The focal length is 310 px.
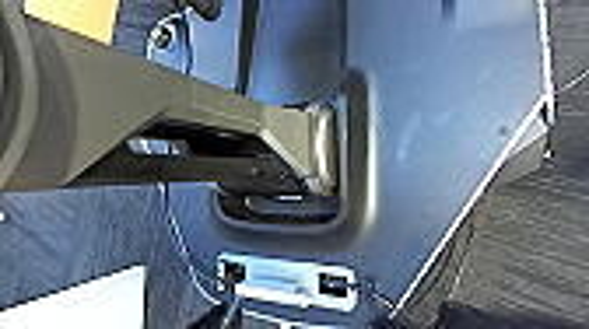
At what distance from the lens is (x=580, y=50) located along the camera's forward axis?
1.498ft

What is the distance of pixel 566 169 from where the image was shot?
45.7 cm

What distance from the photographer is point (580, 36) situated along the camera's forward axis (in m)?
0.457

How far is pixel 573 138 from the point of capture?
44.9cm

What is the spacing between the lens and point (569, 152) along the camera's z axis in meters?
0.452

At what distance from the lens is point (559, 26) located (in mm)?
469

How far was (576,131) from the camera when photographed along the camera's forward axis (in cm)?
44.7

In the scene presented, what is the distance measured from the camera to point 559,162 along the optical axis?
1.511 ft
